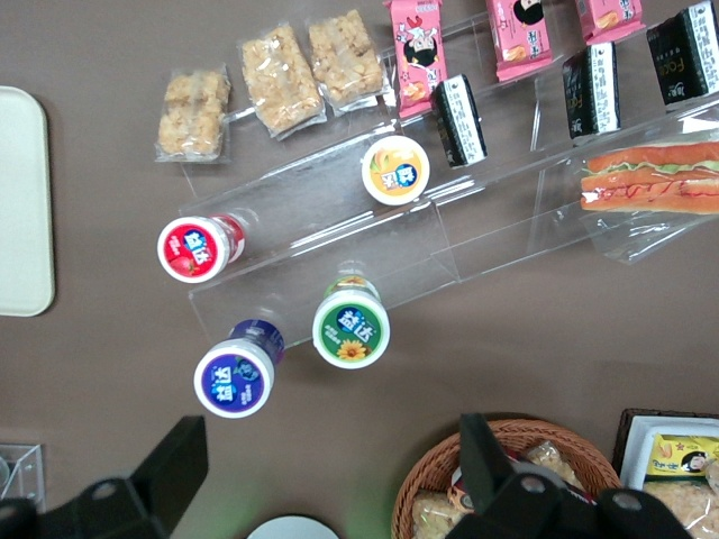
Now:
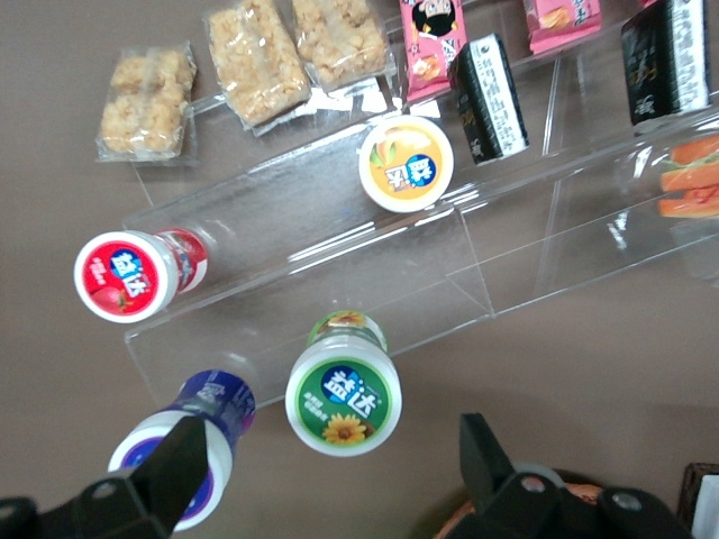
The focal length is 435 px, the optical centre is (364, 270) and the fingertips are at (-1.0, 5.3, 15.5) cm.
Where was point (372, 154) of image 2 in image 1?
[371, 163]
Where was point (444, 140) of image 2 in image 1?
[423, 154]
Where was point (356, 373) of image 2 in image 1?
[360, 312]
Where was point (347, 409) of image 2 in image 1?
[353, 336]
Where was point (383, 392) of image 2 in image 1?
[377, 325]
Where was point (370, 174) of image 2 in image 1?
[369, 177]
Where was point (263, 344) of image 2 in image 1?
[290, 300]
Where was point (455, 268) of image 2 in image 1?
[432, 247]
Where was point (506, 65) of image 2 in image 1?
[470, 97]
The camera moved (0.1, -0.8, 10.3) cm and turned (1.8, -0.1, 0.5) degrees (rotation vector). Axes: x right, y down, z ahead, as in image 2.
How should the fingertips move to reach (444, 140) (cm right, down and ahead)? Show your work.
Match in image 1: (423, 154)
Lens distortion: small
Without the rotation = (423, 154) rotated by (-1.8, 0.1, -0.5) degrees = (422, 168)
Parallax in y = 168 - 140 = 28 px
Pixels from centre = 168 - 270 = -102 px
Depth = (focal length * move down - pixels from centre * move ahead) / parallax = (435 * (-0.8) - (-102) * 10.3) / 28 = (-348 - (-1050.6)) / 28 = 702.6 / 28 = 25.1 cm
Right of the camera = (x - centre x) * depth / focal length = (444 - 364) * 25.1 / 435 = 4.6 cm
Down from the camera = (y - centre y) * depth / focal length = (140 - 270) * 25.1 / 435 = -7.5 cm
Offset = (right, down, depth) - fingertips = (4.6, -7.5, 25.1) - (-1.0, 5.3, 15.5) = (5.6, -12.8, 9.6) cm
Between the fingers? no
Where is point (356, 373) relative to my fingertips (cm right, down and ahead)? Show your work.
Match in image 1: (360, 312)
Lens distortion: small
Without the rotation = (360, 312) rotated by (-1.8, 0.1, -0.5) degrees = (361, 326)
Parallax in y = 326 - 373 = -47 px
Pixels from centre = 326 - 270 = 56 px
Depth = (focal length * move down - pixels from centre * move ahead) / parallax = (435 * (-0.8) - 56 * 10.3) / (-47) = (-348 - 576.8) / (-47) = -924.8 / (-47) = 19.7 cm
Right of the camera = (x - centre x) * depth / focal length = (356 - 364) * 19.7 / 435 = -0.4 cm
Down from the camera = (y - centre y) * depth / focal length = (373 - 270) * 19.7 / 435 = 4.7 cm
Offset = (right, down, depth) - fingertips = (-0.4, 4.7, 19.7) - (-1.0, 5.3, 15.5) = (0.6, -0.6, 4.2) cm
Between the fingers? no
